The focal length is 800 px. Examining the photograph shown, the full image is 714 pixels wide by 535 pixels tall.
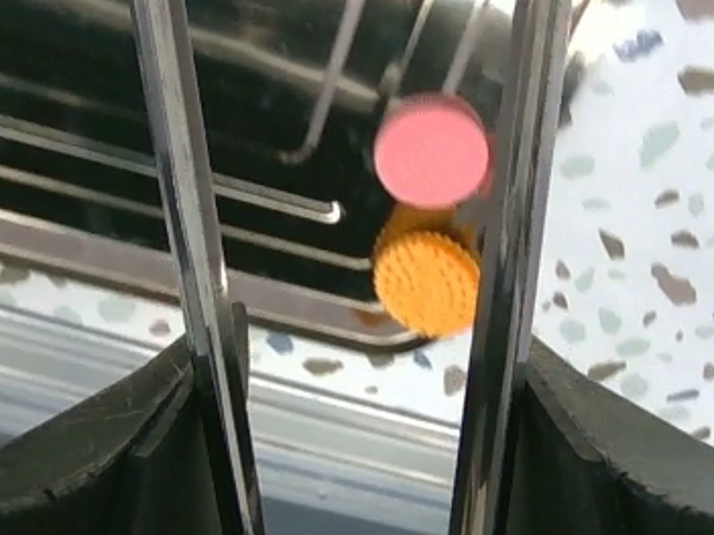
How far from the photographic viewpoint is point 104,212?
34.5cm

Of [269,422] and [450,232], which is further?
[269,422]

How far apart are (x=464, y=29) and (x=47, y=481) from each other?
0.819 ft

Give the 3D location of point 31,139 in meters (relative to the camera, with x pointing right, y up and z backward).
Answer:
(-0.132, 0.052, -0.324)

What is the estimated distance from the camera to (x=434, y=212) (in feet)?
1.11

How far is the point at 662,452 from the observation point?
8.2 cm

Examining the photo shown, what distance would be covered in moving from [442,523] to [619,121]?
268 millimetres

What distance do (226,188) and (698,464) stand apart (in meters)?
0.28

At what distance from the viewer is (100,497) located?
0.228 feet

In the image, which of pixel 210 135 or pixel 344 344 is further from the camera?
pixel 344 344

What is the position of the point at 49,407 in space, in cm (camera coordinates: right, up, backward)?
(-16.0, -7.3, -42.3)

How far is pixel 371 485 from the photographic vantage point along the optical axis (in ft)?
1.49

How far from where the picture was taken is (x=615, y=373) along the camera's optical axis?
39.8 centimetres

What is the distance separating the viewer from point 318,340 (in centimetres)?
37.4

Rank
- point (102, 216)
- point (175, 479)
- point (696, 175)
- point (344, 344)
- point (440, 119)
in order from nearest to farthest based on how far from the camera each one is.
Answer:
point (175, 479), point (440, 119), point (696, 175), point (102, 216), point (344, 344)

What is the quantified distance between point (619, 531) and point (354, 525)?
0.43 metres

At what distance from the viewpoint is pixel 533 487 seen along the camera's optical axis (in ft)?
0.33

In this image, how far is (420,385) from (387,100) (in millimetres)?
161

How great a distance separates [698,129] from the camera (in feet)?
1.02

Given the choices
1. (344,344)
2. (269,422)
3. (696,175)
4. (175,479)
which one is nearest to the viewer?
(175,479)

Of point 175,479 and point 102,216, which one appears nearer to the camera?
point 175,479

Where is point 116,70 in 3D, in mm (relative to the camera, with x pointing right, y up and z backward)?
(-91, 75, -303)

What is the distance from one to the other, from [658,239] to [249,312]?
184 mm
